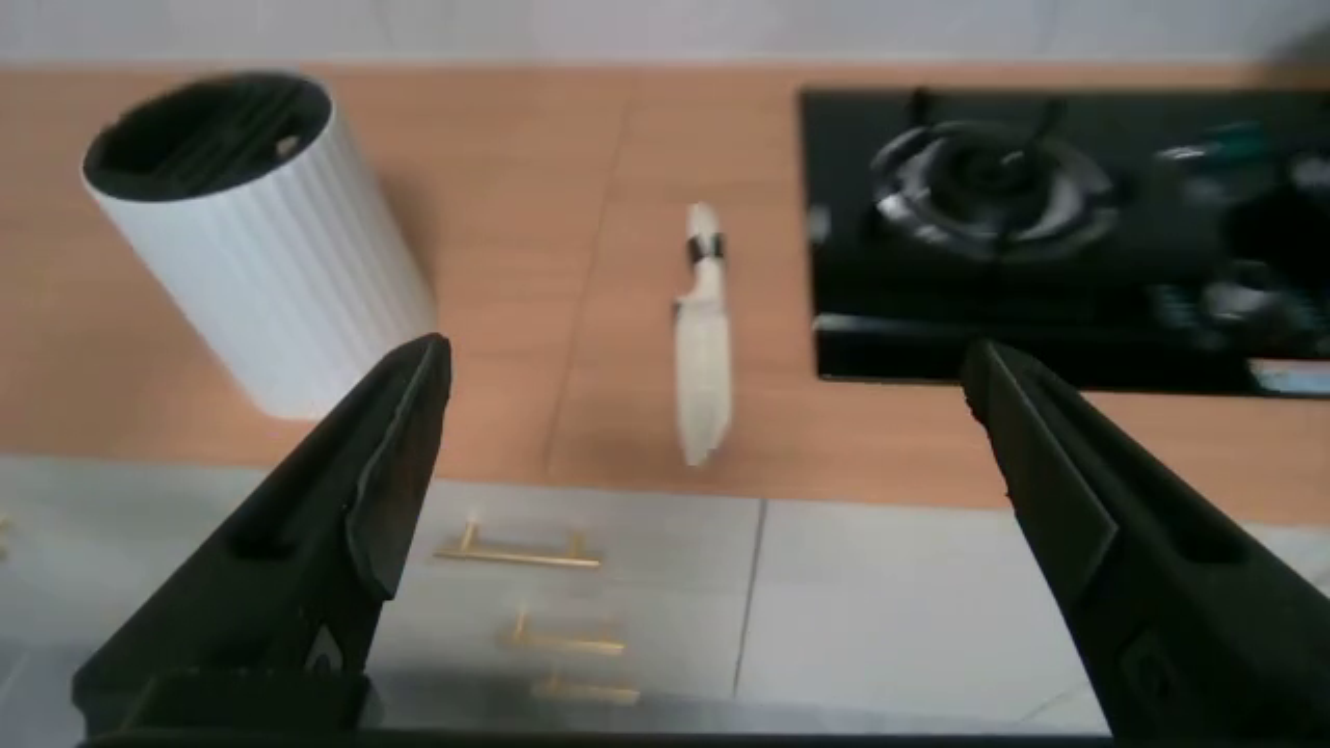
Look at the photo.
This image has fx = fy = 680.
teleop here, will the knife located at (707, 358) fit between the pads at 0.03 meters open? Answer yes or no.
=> no
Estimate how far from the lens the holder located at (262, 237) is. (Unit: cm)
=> 38.9 centimeters
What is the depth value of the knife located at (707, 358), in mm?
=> 485 millimeters
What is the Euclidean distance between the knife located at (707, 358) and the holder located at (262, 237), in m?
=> 0.290 meters
